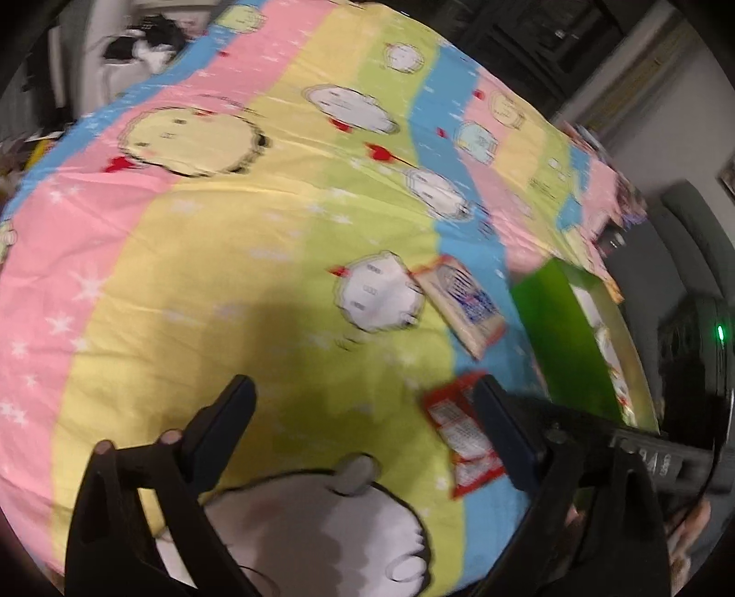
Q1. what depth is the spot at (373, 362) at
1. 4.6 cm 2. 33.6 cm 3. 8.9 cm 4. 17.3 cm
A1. 4.

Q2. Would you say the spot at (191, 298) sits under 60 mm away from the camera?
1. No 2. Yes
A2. 1.

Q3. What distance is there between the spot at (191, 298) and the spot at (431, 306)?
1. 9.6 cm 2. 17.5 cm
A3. 2.

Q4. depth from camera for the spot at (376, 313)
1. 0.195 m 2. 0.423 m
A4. 1.

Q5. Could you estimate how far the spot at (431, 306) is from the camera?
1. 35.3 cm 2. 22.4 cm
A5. 2.

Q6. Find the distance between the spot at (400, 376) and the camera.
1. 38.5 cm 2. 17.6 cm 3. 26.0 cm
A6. 2.

